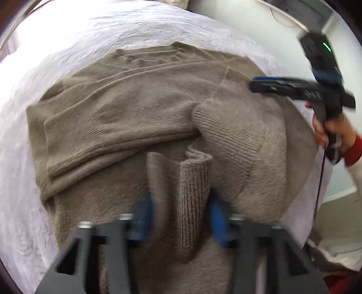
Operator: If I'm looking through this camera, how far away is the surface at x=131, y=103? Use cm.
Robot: Approximately 13.8 centimetres
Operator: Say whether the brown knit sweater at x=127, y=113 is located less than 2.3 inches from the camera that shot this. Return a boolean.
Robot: False
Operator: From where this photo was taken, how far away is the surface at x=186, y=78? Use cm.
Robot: Approximately 17.3 centimetres
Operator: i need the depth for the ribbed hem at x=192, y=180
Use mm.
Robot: Approximately 87 millimetres
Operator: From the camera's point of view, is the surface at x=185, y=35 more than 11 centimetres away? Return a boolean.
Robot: True
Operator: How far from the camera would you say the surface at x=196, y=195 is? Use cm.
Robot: Approximately 8.8 centimetres
